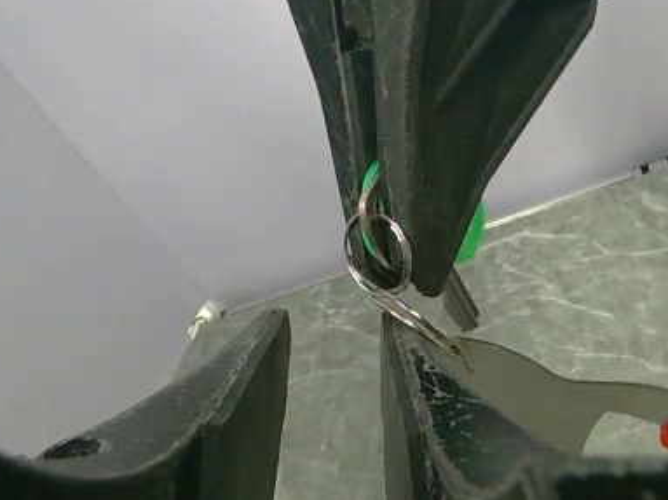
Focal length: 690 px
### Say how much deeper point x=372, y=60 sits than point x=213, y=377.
My estimate is 0.02 m.

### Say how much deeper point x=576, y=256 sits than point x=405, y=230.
My estimate is 0.55 m.

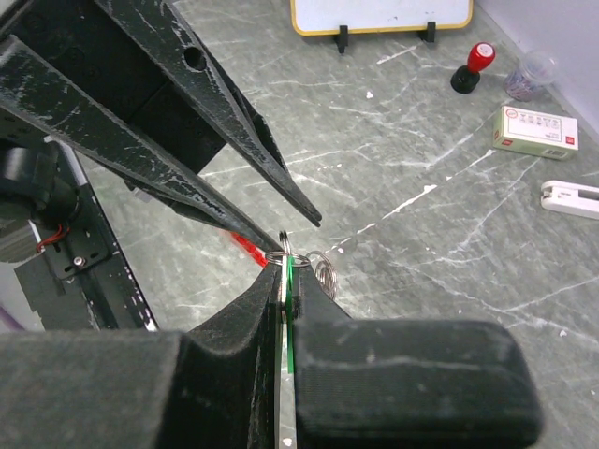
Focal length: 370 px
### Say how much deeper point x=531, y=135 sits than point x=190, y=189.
My estimate is 0.39 m.

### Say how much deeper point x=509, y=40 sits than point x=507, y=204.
My estimate is 0.10 m.

